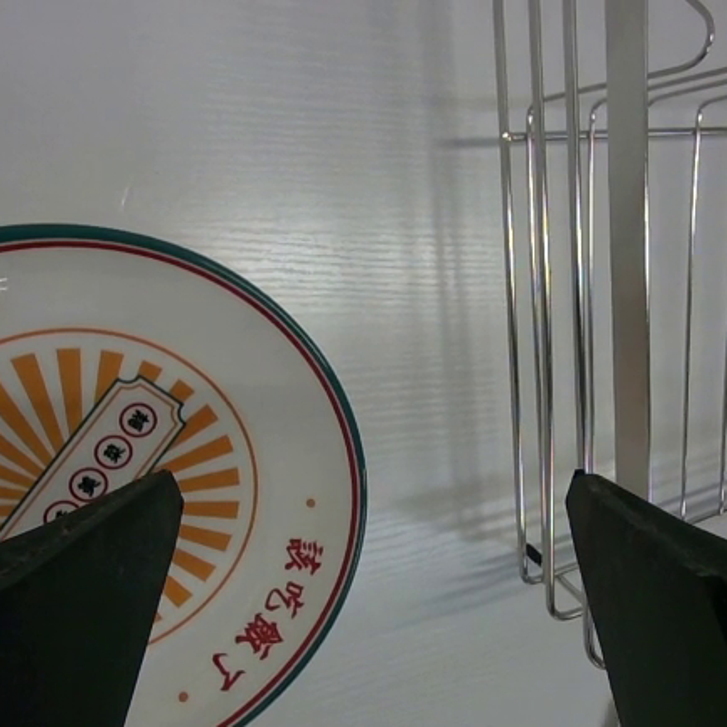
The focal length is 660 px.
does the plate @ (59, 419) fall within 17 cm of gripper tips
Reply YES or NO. YES
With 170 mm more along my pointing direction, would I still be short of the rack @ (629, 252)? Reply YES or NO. NO
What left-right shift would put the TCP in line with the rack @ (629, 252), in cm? 7 cm to the right
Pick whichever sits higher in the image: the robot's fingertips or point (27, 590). the robot's fingertips
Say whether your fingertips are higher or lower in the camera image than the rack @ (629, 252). lower
